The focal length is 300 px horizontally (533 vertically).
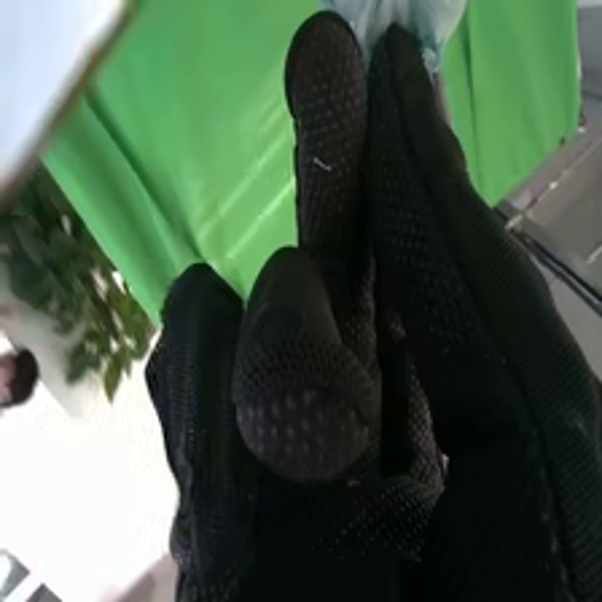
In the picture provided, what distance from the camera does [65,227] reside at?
242.9 cm

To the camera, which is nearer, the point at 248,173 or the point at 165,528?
the point at 248,173

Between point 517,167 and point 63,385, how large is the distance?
3242 millimetres

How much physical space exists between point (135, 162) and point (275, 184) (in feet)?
1.93

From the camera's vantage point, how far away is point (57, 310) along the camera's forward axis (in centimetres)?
245.1

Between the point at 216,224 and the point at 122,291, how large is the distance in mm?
1839

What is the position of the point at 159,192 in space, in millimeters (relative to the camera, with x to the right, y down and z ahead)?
(-621, -259, 1304)

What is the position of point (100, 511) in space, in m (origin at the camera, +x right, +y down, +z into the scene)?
(-1.857, 1.095, 2.749)

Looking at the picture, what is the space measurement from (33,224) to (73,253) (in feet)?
0.94

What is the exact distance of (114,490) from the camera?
2.76 m

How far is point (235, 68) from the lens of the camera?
113.2 centimetres

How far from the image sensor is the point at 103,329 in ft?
8.66

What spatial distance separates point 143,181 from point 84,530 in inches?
96.67

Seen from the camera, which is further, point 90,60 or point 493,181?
point 493,181

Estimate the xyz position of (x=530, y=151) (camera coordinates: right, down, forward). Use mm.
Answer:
(976, -356, 1295)

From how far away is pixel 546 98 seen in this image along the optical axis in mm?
1230

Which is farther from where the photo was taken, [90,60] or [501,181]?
[501,181]

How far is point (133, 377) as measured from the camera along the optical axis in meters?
2.78

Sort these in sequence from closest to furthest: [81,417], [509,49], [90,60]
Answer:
1. [90,60]
2. [509,49]
3. [81,417]

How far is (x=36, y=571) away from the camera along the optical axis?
2.73 metres

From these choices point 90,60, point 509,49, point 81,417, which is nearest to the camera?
point 90,60

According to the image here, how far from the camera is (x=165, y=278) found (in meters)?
1.38

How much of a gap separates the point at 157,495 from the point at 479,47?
3.20 meters
